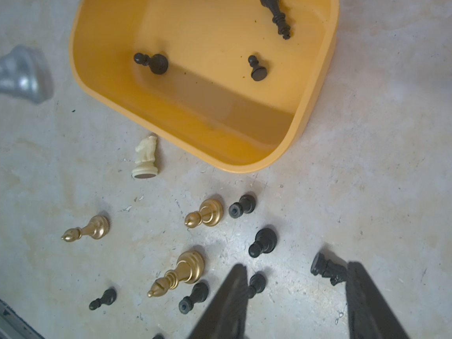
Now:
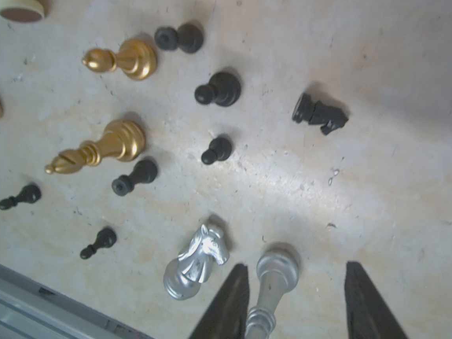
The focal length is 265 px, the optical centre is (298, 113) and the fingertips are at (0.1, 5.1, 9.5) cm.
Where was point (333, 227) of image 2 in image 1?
out of view
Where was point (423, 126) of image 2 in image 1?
[404, 288]
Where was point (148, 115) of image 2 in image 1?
[210, 249]
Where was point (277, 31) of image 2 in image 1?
[304, 207]
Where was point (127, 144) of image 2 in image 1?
[193, 271]
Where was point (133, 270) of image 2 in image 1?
out of view
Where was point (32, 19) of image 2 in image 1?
[149, 177]
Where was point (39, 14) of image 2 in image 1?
[155, 174]
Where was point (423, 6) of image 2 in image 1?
[398, 206]
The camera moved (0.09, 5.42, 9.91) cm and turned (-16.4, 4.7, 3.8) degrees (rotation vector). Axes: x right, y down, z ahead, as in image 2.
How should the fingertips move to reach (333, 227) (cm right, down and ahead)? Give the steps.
Same point in image 1: out of view, so can't triangulate
Depth ≈ 17.9 cm
Right of the camera ≈ 2.4 cm
Down from the camera ≈ 7.1 cm
Offset = (right, down, depth) − fingertips = (2.4, 7.1, 17.9) − (0.1, 5.1, 9.5) = (2.3, 2.0, 8.4) cm
Between the fingers? no
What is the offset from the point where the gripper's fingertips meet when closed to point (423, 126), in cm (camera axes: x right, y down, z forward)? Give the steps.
Same point in image 1: (404, 288)
Lens distortion: small, but non-square pixels can throw off triangulation
Depth ≈ 15.4 cm
Right of the camera = (x − centre x) × depth / focal length = (423 − 298) × 15.4 / 265 = 7.3 cm
Down from the camera = (y − centre y) × depth / focal length = (126 − 113) × 15.4 / 265 = 0.8 cm
Offset = (right, down, depth) − fingertips = (7.3, 0.8, 15.4) − (0.1, 5.1, 9.5) = (7.2, -4.3, 5.9) cm
Between the fingers? no
